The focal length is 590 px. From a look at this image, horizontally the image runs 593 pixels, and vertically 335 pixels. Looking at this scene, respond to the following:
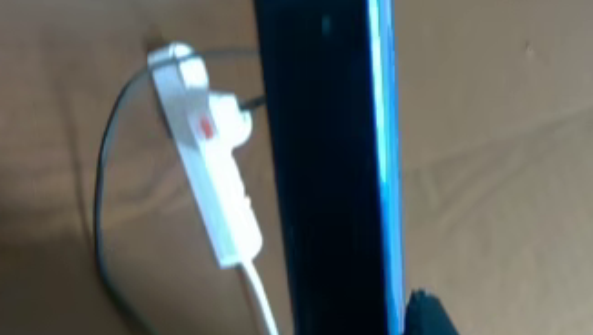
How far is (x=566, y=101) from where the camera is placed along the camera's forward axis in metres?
0.86

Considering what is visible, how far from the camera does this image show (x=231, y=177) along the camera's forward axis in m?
0.58

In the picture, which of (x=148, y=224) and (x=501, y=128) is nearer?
(x=148, y=224)

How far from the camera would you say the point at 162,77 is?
0.55 metres

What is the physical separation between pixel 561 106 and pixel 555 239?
20.7cm

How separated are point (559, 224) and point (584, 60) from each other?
0.842 feet

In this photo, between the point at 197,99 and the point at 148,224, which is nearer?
the point at 148,224

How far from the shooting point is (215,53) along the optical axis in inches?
27.96

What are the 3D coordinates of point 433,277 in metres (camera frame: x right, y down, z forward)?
(0.224, 0.177, 0.953)

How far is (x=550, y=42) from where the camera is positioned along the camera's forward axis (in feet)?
2.81

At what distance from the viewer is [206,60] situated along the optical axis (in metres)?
0.69

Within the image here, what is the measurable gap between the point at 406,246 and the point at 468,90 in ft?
0.90

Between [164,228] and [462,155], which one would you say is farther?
[462,155]

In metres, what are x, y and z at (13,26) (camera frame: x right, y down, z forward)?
(-0.186, -0.095, 0.417)

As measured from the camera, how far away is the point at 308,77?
0.05m

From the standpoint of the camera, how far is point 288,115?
52 mm

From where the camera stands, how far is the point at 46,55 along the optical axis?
439 millimetres

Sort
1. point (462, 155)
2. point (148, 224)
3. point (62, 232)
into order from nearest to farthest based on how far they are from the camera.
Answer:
point (62, 232) < point (148, 224) < point (462, 155)

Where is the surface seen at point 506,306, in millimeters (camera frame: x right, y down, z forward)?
(333, 220, 917)

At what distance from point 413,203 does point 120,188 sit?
583 millimetres

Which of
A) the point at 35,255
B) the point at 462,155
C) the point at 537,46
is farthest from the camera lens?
the point at 462,155

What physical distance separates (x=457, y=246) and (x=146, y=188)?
58.7cm

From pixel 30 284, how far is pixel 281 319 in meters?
0.31
